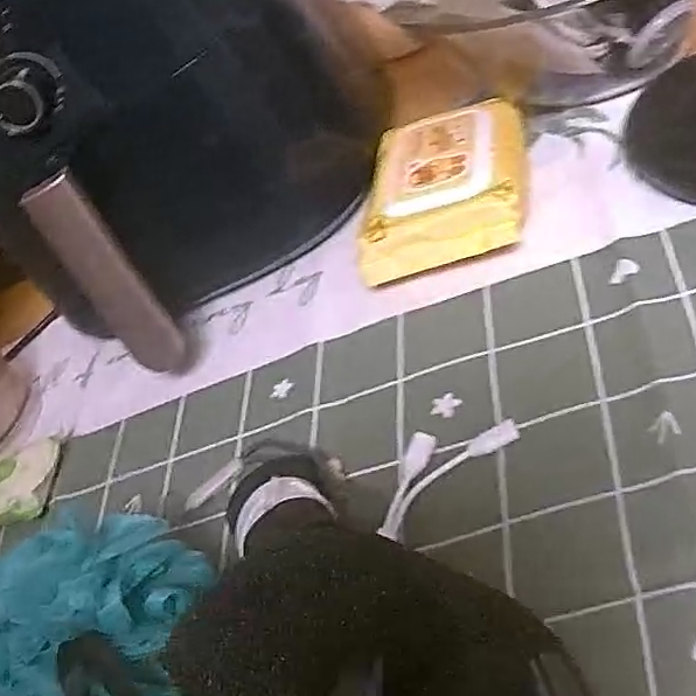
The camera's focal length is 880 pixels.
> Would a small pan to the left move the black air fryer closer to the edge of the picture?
No.
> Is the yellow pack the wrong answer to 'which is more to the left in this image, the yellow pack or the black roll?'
Yes.
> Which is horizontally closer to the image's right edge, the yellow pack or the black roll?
The yellow pack.
